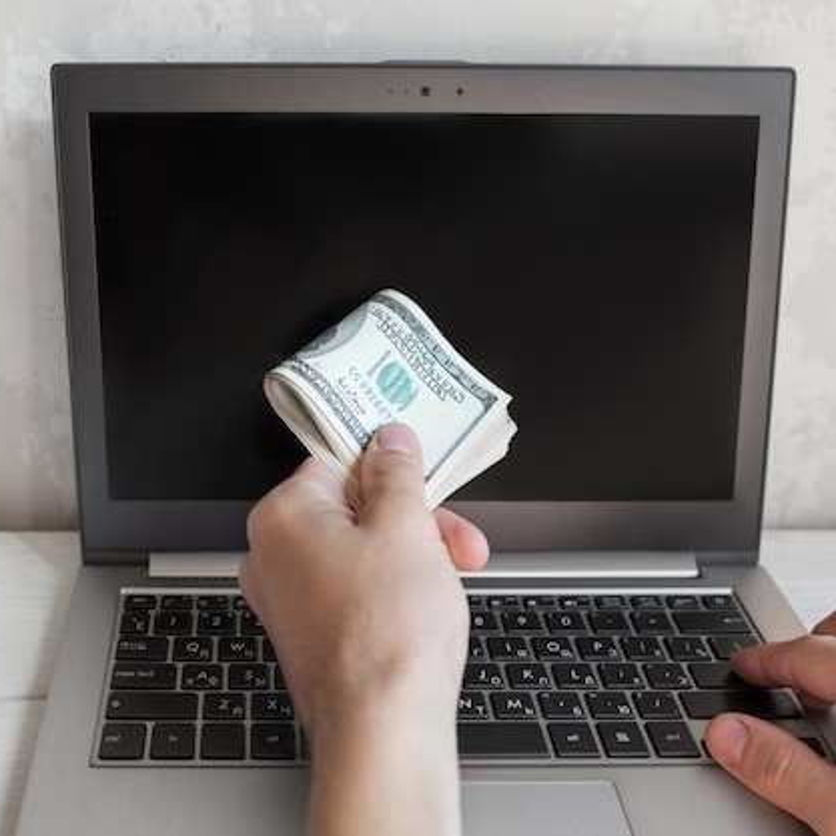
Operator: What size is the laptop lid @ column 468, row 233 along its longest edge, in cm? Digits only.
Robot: 31.4
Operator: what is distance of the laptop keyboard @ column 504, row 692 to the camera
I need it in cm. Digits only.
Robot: 81.8
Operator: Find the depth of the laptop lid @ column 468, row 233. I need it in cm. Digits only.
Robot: 87.7
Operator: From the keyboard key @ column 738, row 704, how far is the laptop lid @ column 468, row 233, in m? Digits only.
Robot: 0.236
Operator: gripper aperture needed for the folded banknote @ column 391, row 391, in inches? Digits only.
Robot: 3.4
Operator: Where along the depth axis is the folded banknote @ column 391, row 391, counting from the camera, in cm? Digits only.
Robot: 82.9
